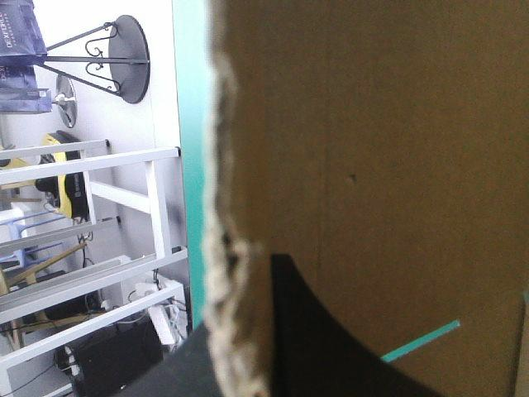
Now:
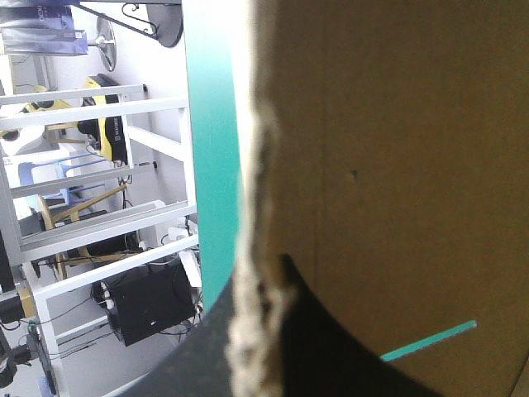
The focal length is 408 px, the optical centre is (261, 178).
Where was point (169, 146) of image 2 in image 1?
[135, 199]
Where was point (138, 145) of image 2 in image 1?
[101, 200]
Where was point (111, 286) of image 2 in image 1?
[76, 350]
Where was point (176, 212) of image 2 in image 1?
[143, 267]
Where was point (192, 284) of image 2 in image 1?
[162, 342]
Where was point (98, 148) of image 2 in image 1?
[57, 205]
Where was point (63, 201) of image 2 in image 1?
[17, 263]
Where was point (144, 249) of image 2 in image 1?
[107, 309]
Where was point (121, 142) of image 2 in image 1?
[83, 198]
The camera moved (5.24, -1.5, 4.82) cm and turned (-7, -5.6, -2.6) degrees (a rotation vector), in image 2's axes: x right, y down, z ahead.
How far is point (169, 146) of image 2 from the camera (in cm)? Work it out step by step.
In image 1: (135, 199)
Lens distortion: small
Corrected for the turn = (135, 199) rotated by (7, 5.6, 2.6) degrees = (178, 144)
Parallax in x = 178 - 169 = 9 px, too small to triangulate
Depth: about 265.4 cm
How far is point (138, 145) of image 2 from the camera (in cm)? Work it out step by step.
In image 1: (101, 200)
Lens distortion: small
Corrected for the turn = (101, 200) rotated by (7, 5.6, 2.6) degrees = (146, 144)
Parallax in x = 146 - 138 = 8 px, too small to triangulate
Depth: about 345.5 cm
